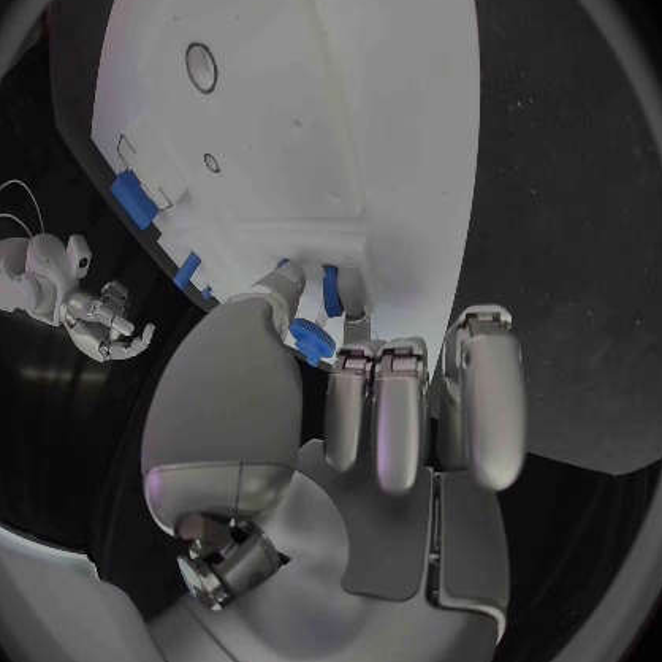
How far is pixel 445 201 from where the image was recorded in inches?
3.03

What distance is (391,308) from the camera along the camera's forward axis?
15.0 cm

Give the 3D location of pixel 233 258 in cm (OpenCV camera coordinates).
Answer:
(-10.1, -6.0, 20.2)

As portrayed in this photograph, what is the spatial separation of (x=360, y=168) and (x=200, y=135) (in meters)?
0.094

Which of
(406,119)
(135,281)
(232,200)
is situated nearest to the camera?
(406,119)

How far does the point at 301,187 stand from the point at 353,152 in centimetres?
3.0

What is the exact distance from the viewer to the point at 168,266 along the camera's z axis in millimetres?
412

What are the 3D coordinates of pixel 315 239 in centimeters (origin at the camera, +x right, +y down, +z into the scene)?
(-0.9, -4.4, 12.2)

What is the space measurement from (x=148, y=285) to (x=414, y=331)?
3.494ft

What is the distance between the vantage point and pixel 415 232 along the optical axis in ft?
0.313

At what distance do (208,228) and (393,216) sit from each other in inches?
7.04

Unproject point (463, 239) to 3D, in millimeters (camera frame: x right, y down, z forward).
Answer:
(63, -33, 86)

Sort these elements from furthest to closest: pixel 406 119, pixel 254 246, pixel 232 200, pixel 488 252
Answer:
pixel 254 246, pixel 232 200, pixel 488 252, pixel 406 119

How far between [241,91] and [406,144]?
7.2 cm

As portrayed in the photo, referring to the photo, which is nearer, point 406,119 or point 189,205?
point 406,119

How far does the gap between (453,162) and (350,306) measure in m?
0.088

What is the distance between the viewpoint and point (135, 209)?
6.25 inches

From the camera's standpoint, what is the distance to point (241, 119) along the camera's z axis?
0.245ft

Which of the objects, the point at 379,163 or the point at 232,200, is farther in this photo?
the point at 232,200

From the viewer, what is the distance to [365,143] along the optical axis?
0.073m

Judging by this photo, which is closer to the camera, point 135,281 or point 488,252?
point 488,252

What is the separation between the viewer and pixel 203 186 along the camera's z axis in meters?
0.134

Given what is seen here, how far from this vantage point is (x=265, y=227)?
0.143 m
